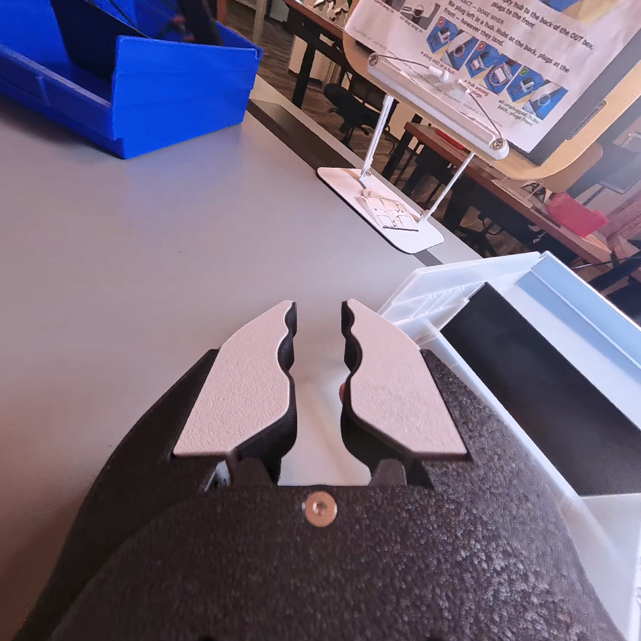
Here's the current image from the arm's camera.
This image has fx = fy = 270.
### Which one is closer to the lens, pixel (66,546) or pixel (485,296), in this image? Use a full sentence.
Between pixel (66,546) and pixel (485,296), the one closer to the camera is pixel (66,546).

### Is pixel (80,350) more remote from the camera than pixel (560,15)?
No

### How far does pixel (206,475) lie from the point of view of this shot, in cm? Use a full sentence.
Pixel (206,475) is at a depth of 5.8 centimeters.

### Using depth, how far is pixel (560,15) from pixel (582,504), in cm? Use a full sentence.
A straight line from pixel (560,15) to pixel (582,504) would be 47.3 centimeters long.

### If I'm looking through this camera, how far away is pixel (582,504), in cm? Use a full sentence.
The z-distance from the camera to pixel (582,504) is 22.6 centimeters.

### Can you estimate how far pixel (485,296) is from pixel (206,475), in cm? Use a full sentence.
Pixel (206,475) and pixel (485,296) are 27.7 centimeters apart.

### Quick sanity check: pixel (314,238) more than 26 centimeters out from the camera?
Yes

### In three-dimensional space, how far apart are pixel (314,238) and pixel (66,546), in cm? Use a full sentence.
Measured point to point, pixel (314,238) and pixel (66,546) are 32.2 centimeters apart.

